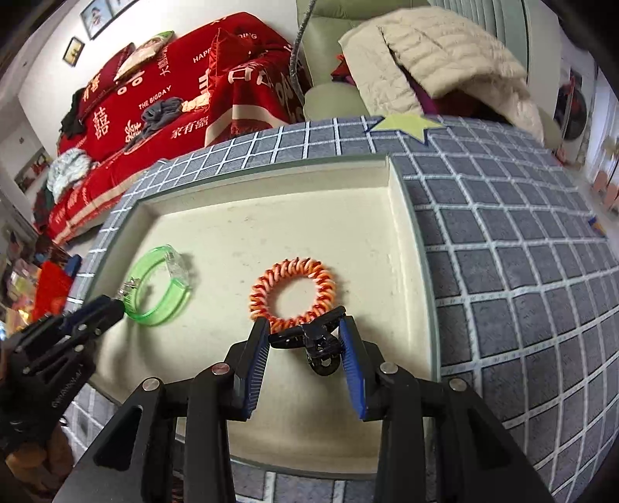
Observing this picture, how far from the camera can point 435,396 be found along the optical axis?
0.210 feet

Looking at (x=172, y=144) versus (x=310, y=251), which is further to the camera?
(x=172, y=144)

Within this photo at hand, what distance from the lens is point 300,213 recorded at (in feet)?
0.653

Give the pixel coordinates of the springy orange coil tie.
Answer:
[292,296]

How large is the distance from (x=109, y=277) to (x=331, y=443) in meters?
0.261

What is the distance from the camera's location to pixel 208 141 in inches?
29.12

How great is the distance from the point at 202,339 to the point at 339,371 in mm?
96

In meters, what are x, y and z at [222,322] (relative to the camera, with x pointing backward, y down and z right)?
(-0.156, 0.040, -0.056)

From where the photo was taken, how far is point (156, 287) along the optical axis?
18.9cm

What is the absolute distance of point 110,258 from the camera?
7.93 inches

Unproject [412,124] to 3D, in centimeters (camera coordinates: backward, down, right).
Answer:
(-25.7, -18.9, 14.9)

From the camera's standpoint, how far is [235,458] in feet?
0.257

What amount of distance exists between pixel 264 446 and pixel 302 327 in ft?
0.249

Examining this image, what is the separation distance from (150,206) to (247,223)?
0.488 feet

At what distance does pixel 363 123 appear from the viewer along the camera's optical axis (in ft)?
0.907

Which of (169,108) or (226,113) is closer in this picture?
(226,113)

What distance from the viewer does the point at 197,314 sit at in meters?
0.164

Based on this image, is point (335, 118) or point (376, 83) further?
point (376, 83)
